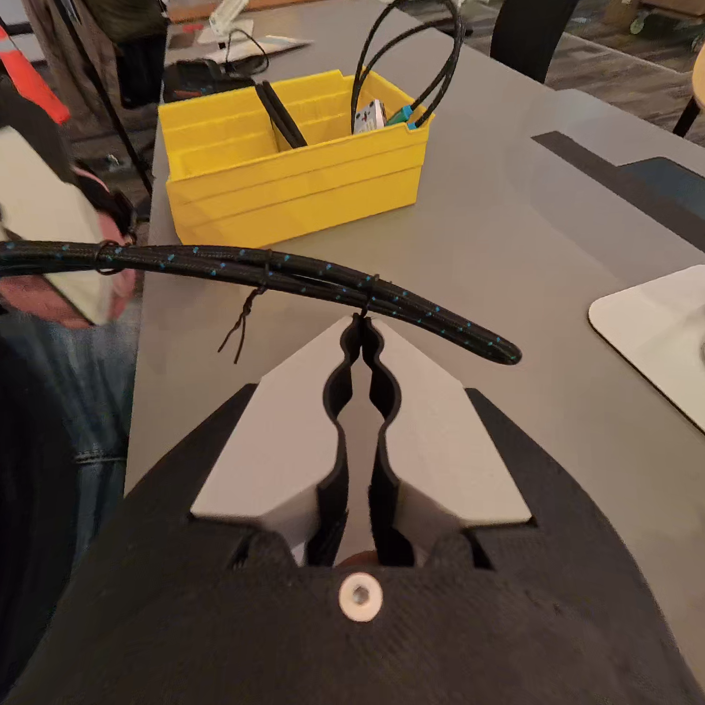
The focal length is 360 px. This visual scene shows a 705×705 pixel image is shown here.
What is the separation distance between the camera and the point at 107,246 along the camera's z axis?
121 millimetres

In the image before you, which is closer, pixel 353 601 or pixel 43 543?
pixel 353 601

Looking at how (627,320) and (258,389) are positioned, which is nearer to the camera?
(258,389)

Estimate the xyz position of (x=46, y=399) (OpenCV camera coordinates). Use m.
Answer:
(-0.267, 0.041, 0.317)

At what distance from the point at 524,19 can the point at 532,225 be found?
99.4cm

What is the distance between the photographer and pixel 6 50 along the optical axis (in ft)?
8.000

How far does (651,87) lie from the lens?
2.263 meters

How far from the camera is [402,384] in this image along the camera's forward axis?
9.5 cm

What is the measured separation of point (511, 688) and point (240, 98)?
594 millimetres

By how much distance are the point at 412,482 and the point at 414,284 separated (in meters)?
0.320

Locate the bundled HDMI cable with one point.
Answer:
(256, 269)

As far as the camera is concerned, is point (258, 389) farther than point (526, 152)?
No

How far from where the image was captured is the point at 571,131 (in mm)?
548

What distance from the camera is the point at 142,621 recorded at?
47 mm

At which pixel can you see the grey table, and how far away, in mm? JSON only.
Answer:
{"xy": [509, 241], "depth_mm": 399}

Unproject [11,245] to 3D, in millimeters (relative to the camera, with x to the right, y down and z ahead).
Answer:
(-108, -34, 116)

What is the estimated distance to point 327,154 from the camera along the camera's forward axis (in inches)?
14.34

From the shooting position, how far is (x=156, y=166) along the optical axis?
590mm

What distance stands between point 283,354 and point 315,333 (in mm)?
37
